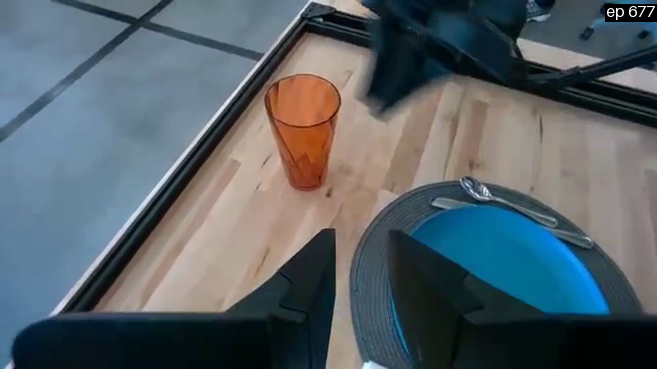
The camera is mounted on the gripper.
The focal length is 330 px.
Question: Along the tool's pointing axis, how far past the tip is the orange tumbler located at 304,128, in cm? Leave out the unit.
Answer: 29.4

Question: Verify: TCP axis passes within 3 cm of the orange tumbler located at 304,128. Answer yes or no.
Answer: No.

